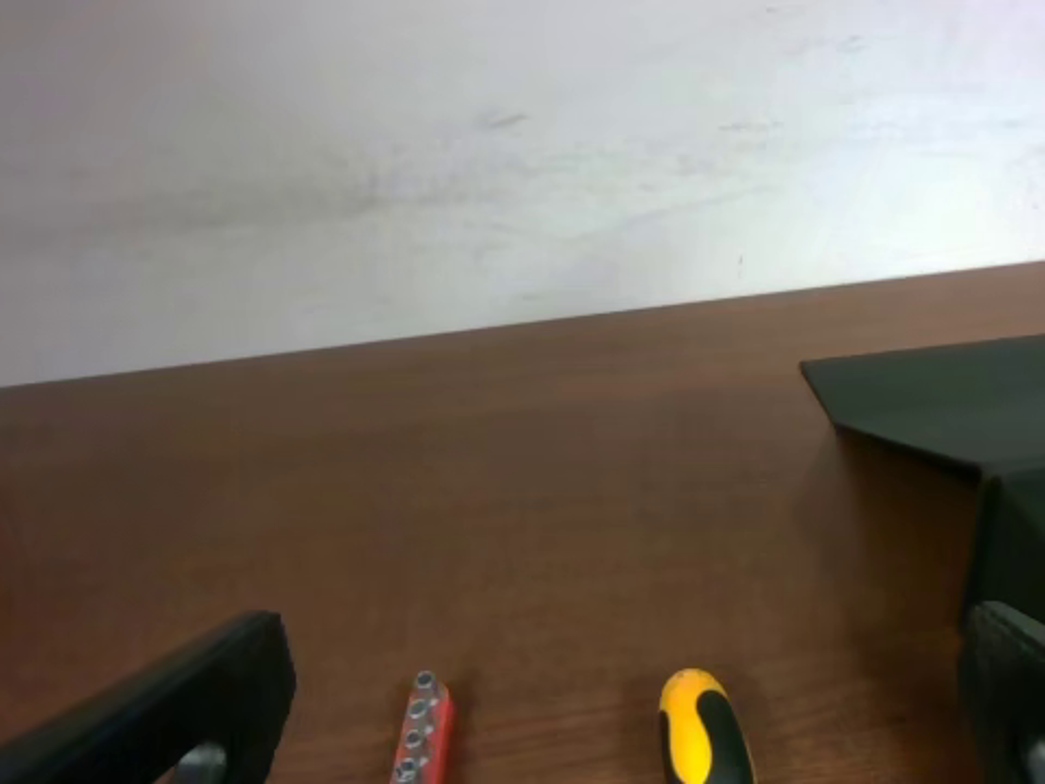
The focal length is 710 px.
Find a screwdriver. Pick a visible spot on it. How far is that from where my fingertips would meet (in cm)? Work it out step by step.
Where the fingertips would meet: at (622, 644), depth ≈ 9.5 cm
Screwdriver: at (702, 728), depth ≈ 24.0 cm
Ahead = object depth - fingertip depth = 24.0 - 9.5 = 14.5 cm
Right of the fingertips ≈ 2.6 cm
Down from the fingertips ≈ 8.0 cm
Straight-line distance = √(ahead² + right² + down²) = √(14.5² + 2.6² + 8.0²) = 16.8 cm
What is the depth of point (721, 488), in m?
0.41
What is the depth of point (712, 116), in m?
0.57
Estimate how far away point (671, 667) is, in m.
0.30
